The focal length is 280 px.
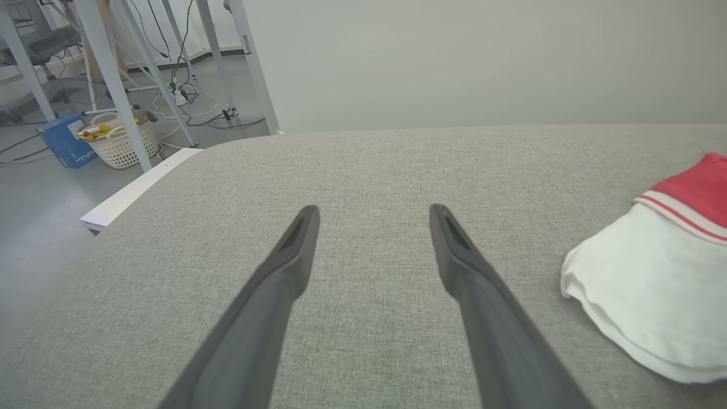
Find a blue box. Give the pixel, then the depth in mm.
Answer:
(63, 147), 1106 mm

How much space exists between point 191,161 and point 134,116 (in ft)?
3.516

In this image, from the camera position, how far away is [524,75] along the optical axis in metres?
0.520

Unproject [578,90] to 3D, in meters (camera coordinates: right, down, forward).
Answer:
(0.415, -0.201, 0.520)

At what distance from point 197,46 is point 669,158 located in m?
3.303

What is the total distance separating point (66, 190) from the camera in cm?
104.5

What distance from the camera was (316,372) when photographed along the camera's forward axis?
148mm

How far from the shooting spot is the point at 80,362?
0.542 feet

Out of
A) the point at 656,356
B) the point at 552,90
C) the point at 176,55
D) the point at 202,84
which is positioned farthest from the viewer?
the point at 176,55

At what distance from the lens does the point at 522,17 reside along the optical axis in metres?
0.461

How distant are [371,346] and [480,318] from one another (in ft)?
0.354

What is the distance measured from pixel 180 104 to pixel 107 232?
178.1 cm

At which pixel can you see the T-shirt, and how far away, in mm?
(654, 295), 156 mm

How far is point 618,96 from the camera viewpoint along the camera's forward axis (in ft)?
1.684

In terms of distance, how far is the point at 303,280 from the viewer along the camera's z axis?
8.3cm

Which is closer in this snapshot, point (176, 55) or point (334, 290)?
point (334, 290)

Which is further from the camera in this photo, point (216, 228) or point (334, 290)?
point (216, 228)

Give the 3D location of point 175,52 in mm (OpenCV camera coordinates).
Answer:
(-1553, -1180, 2234)

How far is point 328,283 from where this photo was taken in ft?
0.617

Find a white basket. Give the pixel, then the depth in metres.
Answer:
(120, 147), 1.057 metres
